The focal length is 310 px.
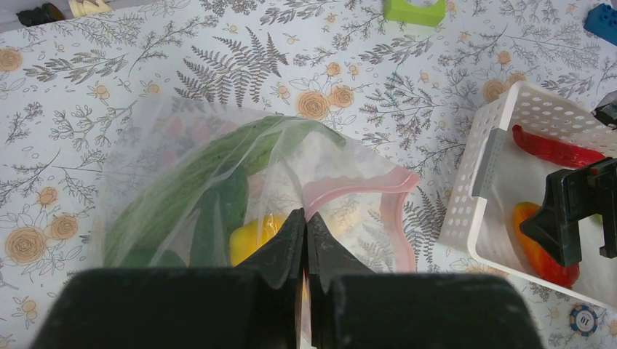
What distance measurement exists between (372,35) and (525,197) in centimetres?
30.4

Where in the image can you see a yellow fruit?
(255, 236)

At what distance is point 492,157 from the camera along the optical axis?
335mm

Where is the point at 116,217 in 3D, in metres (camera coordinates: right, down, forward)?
(-0.221, 0.045, 0.353)

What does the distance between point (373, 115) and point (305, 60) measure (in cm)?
11.3

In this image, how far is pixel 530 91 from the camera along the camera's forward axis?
1.152 feet

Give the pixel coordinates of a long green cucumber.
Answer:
[196,174]

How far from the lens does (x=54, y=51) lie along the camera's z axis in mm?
362

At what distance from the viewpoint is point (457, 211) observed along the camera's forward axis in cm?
37.8

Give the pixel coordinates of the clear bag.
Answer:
(174, 138)

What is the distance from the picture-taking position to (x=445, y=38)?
43.5cm

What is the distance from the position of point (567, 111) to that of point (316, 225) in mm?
399

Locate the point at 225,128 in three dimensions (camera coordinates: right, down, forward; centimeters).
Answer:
(-10.3, -6.0, 38.1)

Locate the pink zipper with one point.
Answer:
(396, 207)

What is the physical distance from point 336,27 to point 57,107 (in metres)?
0.351

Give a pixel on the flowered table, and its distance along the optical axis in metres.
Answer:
[240,65], 0.391 metres

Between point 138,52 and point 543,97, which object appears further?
point 138,52

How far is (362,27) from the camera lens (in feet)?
1.373

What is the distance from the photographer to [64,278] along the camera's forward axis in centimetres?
34.1

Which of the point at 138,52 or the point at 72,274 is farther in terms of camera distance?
the point at 138,52

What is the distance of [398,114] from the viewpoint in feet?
1.357
